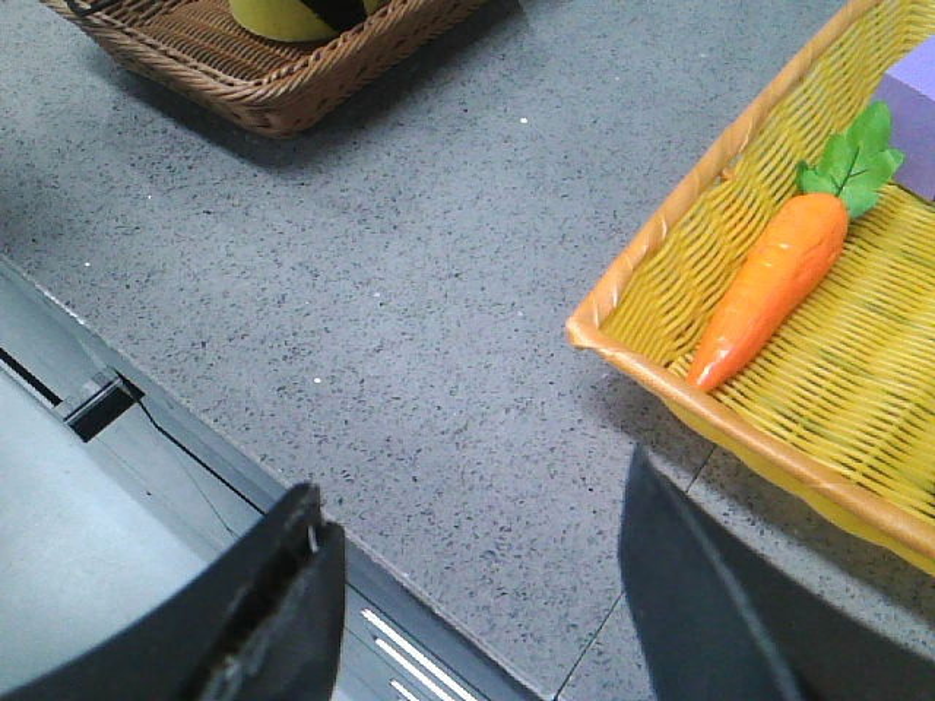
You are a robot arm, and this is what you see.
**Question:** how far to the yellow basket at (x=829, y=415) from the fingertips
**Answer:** 28.3 centimetres

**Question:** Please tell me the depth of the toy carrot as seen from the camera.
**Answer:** 36.1 centimetres

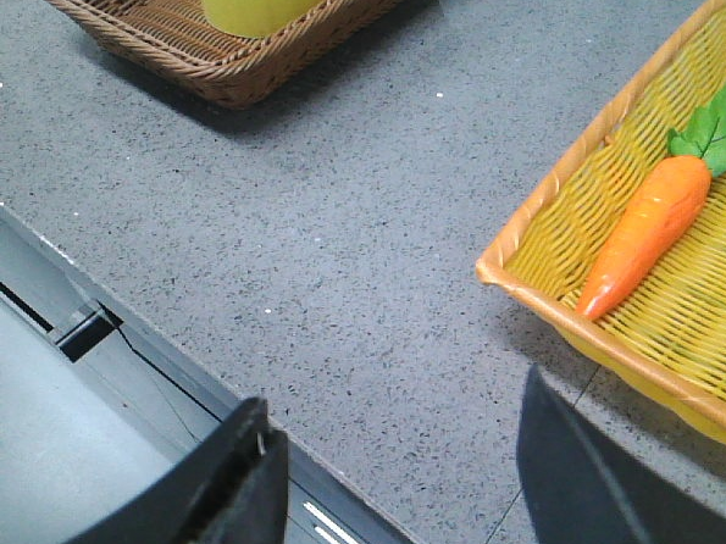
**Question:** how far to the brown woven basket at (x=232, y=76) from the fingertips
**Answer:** 35.4 centimetres

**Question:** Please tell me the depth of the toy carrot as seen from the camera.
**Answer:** 36.1 centimetres

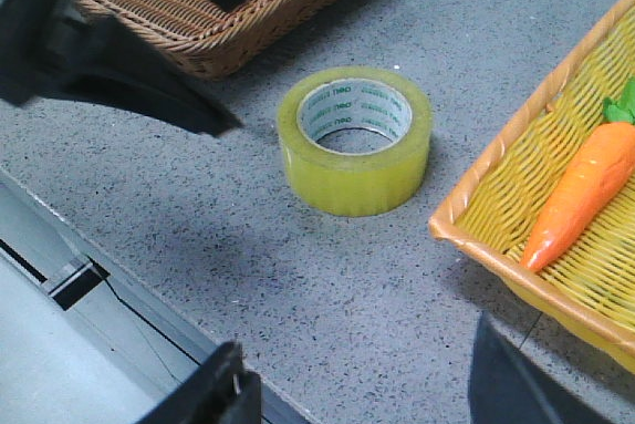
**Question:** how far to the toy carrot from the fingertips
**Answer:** 30.6 centimetres

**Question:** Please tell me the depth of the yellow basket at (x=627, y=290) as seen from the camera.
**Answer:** 34.4 centimetres

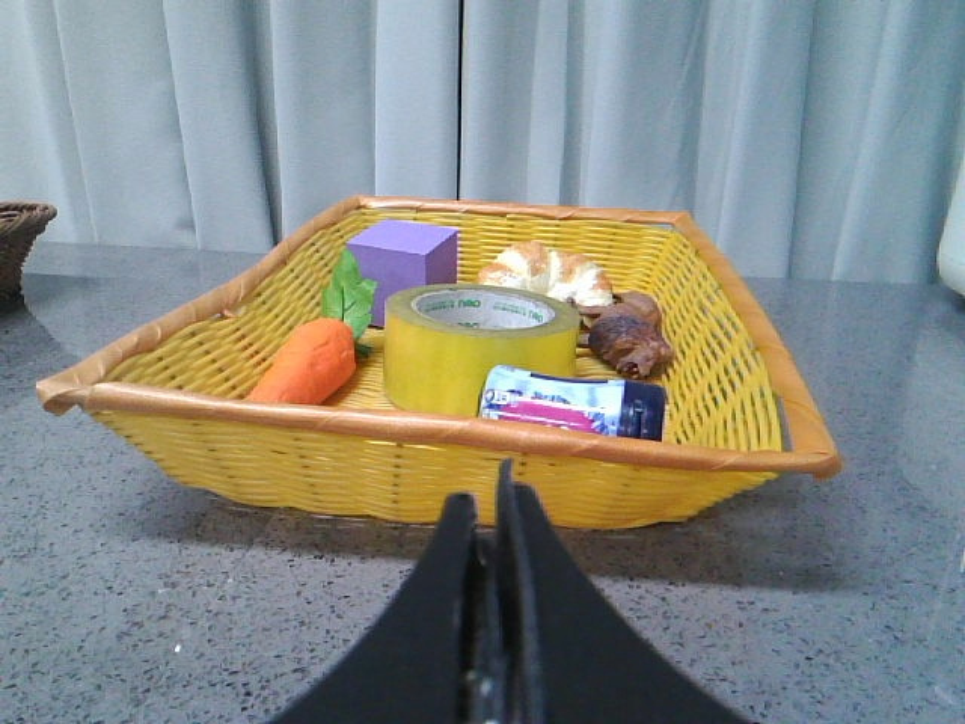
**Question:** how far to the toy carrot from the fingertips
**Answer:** 29.2 centimetres

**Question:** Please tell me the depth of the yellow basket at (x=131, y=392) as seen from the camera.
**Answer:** 26.9 centimetres

